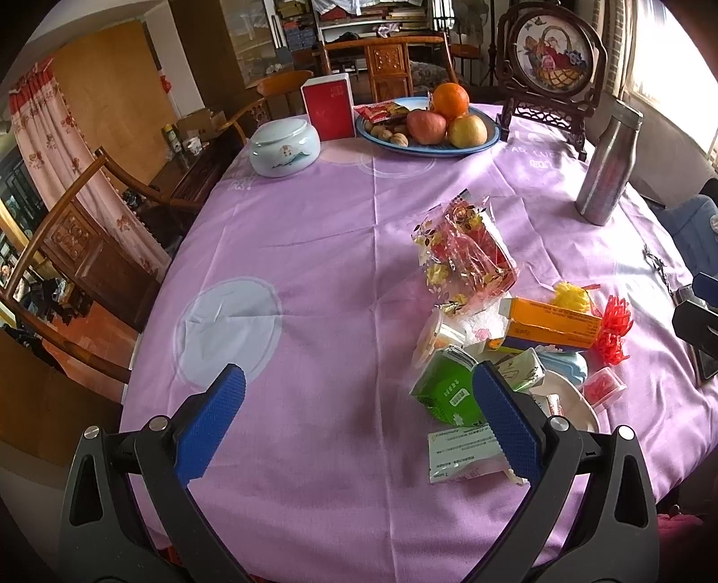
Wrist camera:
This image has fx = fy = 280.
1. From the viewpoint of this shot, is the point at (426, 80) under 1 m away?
No.
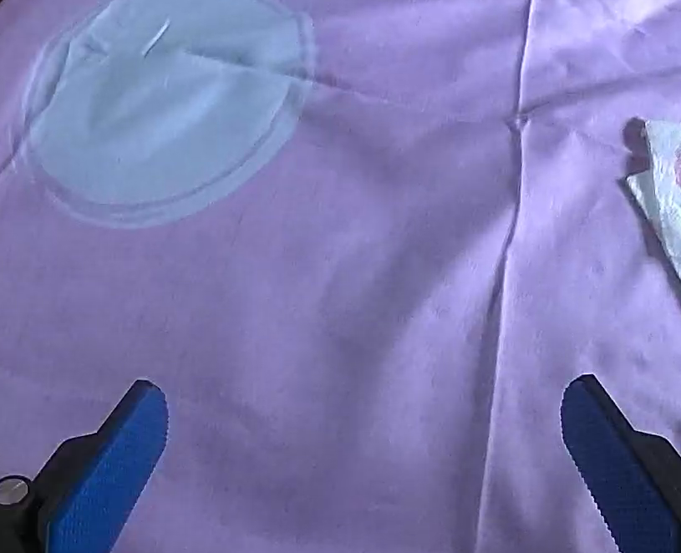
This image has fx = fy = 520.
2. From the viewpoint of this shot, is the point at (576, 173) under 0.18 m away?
No.
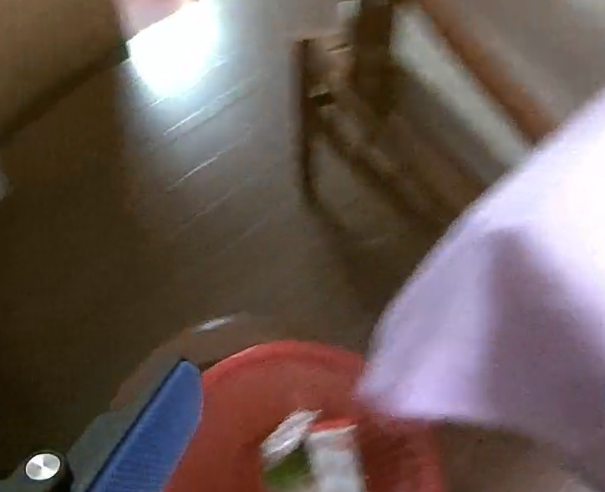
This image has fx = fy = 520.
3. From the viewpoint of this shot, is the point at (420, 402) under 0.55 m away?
Yes.
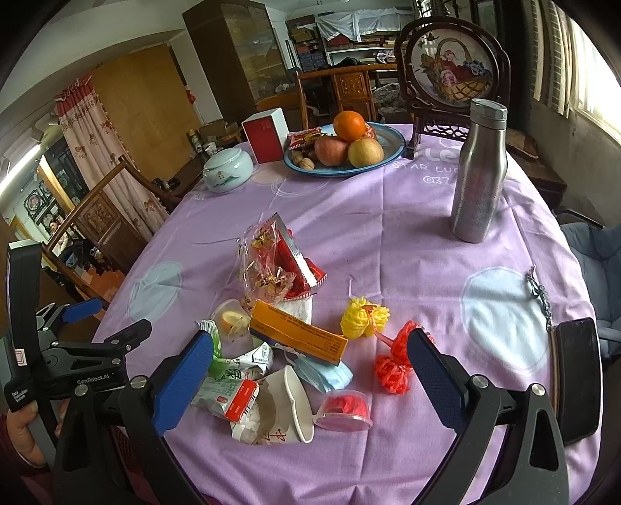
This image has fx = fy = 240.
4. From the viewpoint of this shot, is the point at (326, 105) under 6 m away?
Yes.
